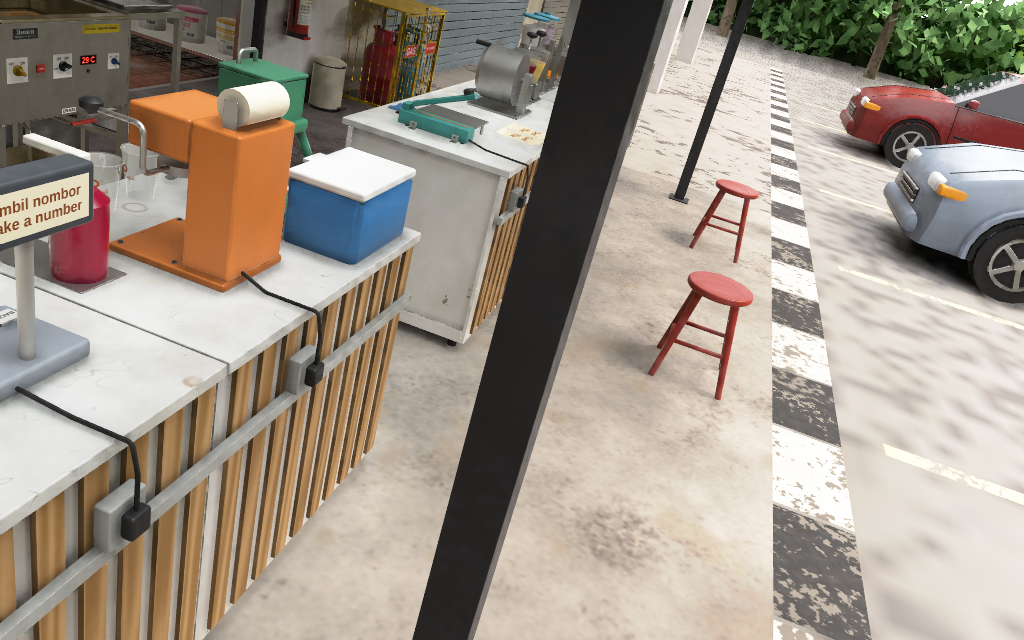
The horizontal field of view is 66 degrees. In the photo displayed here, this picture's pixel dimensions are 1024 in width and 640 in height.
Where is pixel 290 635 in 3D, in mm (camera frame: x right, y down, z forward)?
(-528, 752, 1885)

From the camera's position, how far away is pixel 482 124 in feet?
10.631

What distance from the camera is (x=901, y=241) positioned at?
6.944 meters

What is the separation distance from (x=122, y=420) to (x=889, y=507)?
2.808 meters

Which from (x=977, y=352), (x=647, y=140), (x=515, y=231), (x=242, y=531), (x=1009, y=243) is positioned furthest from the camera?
(x=647, y=140)

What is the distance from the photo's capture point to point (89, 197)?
120.3 centimetres

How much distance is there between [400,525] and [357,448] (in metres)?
0.257

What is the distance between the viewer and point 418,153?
3023 mm

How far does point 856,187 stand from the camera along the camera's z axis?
8.663m

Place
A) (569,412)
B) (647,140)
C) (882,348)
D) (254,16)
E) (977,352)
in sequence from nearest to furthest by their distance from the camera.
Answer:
(569,412)
(882,348)
(977,352)
(254,16)
(647,140)

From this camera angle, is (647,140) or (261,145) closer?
(261,145)

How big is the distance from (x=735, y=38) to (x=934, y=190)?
1.914 m

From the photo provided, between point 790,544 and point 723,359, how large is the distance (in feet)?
3.120

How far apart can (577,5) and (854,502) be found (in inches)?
168.24

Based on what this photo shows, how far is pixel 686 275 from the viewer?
480.1cm

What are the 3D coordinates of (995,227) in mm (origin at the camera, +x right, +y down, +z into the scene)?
(3550, -679, 5807)

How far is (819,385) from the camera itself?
386.6 centimetres

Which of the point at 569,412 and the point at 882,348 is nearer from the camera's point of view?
the point at 569,412

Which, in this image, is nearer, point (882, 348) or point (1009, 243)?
point (882, 348)

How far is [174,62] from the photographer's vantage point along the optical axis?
148.73 inches

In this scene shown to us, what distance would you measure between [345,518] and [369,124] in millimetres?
1530

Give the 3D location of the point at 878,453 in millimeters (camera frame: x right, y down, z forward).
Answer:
(1578, 575, 3404)

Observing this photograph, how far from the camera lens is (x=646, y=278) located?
15.059ft
